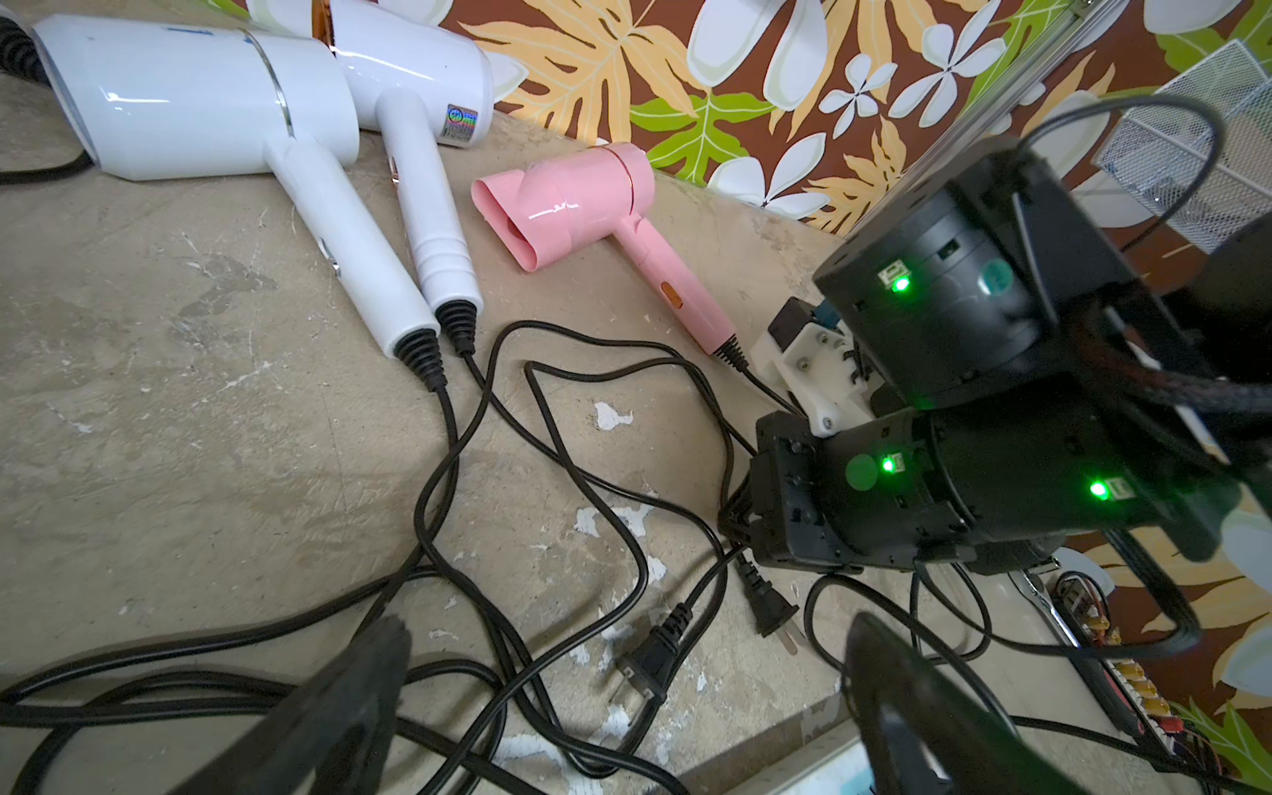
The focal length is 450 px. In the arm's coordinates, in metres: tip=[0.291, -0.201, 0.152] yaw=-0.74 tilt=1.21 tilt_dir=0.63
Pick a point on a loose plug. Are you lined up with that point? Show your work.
Loose plug: at (648, 671)
Where the gripper would land if it went straight down: (486, 710)
Offset right in the picture ≈ 0.075 m
Offset up in the picture ≈ 0.017 m
Picture right, in the arm's axes = (cos(yaw), sin(yaw)) = (cos(-0.74), sin(-0.74)) = (0.738, -0.674)
Picture up, in the arm's axes = (-sin(yaw), cos(yaw)) = (0.674, 0.738)
Move = offset right * picture right + offset up * picture up = 0.075 * (0.738, -0.674) + 0.017 * (0.674, 0.738) = (0.067, -0.038) m
Target = tip + move = (0.291, -0.201) + (0.067, -0.038) = (0.358, -0.239) m
Length of the move = sqrt(0.067^2 + (-0.038)^2) = 0.077 m
Lined up (within 0.02 m)? 0.077 >= 0.02, so no
